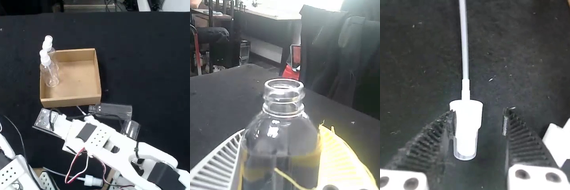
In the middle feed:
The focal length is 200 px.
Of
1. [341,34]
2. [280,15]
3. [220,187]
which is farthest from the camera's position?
[280,15]

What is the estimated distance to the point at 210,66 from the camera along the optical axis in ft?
6.55

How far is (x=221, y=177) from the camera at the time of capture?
84mm

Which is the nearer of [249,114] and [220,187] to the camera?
[220,187]

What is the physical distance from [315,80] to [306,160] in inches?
26.99

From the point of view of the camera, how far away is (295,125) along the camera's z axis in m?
0.10

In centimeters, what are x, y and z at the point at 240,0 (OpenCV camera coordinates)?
(-51.3, -108.2, 232.1)

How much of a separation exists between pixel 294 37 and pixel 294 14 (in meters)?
0.31

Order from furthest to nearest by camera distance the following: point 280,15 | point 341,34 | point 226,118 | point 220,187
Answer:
point 280,15, point 341,34, point 226,118, point 220,187

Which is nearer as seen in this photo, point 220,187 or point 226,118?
point 220,187

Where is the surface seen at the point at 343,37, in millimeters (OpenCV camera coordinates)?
(183, -182, 648)

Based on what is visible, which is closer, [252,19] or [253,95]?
[253,95]

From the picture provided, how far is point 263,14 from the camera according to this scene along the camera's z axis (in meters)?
2.24

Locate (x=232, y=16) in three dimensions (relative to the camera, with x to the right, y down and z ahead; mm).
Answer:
(-552, -825, 2131)

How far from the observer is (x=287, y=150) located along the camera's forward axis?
0.10m

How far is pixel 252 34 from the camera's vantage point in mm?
2499

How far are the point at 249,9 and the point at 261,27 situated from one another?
0.23 metres

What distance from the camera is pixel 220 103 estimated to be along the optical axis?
1.315 ft

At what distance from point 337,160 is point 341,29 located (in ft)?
2.06

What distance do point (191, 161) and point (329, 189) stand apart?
24.5 centimetres

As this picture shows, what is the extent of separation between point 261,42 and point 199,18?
74.4 centimetres

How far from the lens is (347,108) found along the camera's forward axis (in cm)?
47.6

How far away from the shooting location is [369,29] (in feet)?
2.00
